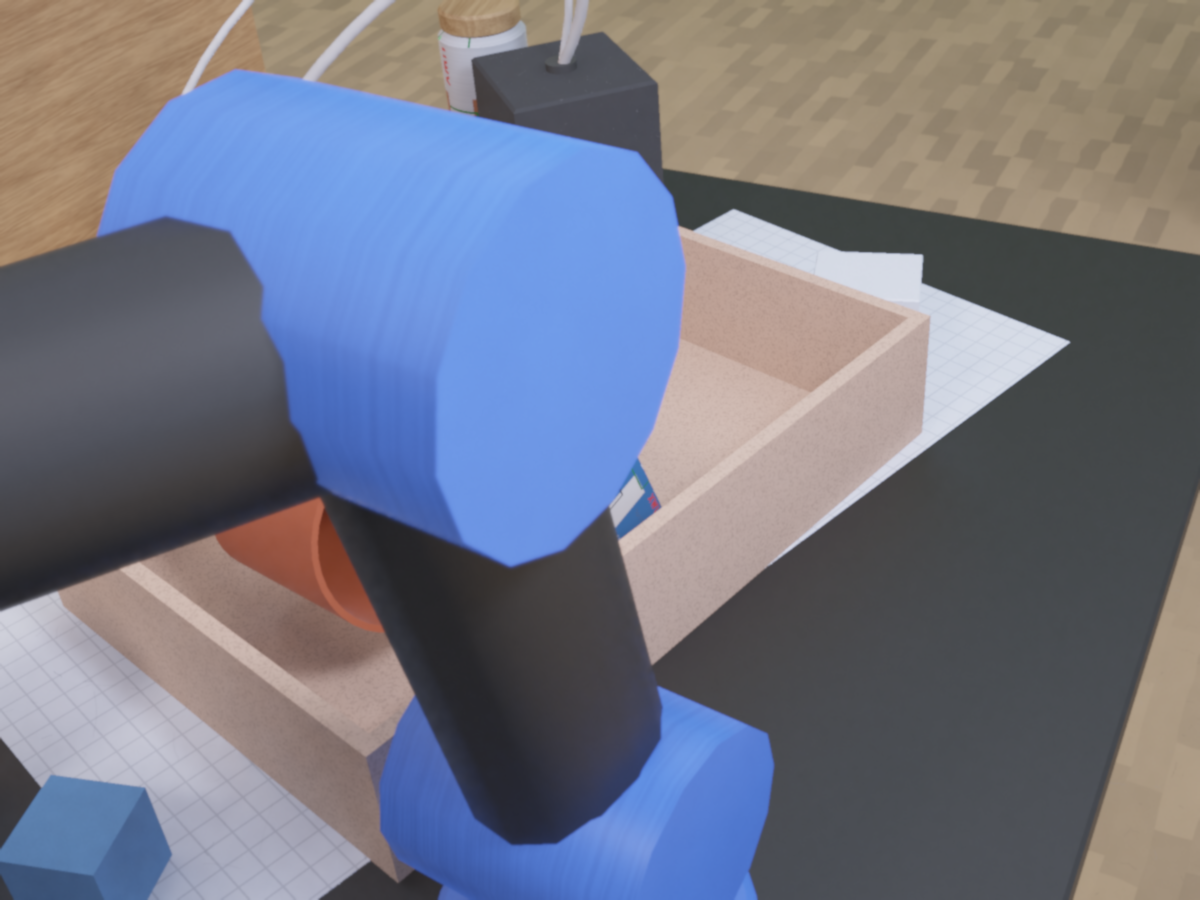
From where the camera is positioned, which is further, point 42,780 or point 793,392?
point 793,392

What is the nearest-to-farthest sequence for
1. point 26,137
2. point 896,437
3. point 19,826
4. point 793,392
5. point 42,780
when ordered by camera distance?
1. point 19,826
2. point 42,780
3. point 896,437
4. point 793,392
5. point 26,137

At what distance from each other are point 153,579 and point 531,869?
26.1 cm

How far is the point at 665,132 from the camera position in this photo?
101.39 inches

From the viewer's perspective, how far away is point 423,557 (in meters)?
0.33

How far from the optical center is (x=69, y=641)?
0.70 m

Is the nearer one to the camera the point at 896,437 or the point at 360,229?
the point at 360,229

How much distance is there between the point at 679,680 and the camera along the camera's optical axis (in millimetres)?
646

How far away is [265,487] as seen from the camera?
296 millimetres

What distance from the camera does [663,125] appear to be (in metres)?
2.60

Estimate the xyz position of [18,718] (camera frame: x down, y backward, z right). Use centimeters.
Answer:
(12.4, -65.8, -26.9)

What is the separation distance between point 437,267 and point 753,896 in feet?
1.08

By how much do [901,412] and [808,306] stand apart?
0.262 ft

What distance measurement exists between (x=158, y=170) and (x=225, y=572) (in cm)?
45.2

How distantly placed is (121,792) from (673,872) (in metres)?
0.25

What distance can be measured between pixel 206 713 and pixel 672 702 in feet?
0.90

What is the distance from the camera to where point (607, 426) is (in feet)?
1.04

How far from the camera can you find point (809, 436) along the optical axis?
0.69 meters

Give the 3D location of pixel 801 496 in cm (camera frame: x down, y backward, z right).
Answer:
(2.3, -70.3, 10.0)

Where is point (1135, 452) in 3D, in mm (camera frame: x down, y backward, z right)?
(1, -753, 283)

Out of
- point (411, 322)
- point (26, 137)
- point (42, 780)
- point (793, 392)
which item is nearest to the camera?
point (411, 322)

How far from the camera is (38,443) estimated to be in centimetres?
27.2
